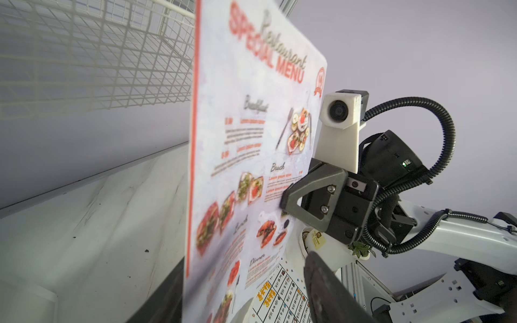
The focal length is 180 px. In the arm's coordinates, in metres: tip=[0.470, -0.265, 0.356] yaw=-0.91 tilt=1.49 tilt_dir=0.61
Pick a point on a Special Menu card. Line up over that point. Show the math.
Special Menu card: at (251, 145)
Where the gripper would land: (226, 287)
Error right in the image ~ -0.029 m (as if seen from straight overhead; perspective puts the point's pixel right of the landing spot)
Error up in the image ~ 0.025 m
Image right, in the arm's axes = (cos(yaw), sin(yaw)) = (cos(-0.91), sin(-0.91)) = (0.614, -0.790)
Image up, in the arm's axes = (-sin(yaw), cos(yaw)) = (0.790, 0.614)
Move = error right * image right + error up * image up = -0.029 * (0.614, -0.790) + 0.025 * (0.790, 0.614) = (0.002, 0.038) m
Goal = tip + move = (0.470, -0.265) + (0.002, 0.038) = (0.472, -0.227) m
Distance to move = sqrt(0.002**2 + 0.038**2) = 0.038 m
Lined up before moving (within 0.02 m)? 0.038 >= 0.02, so no
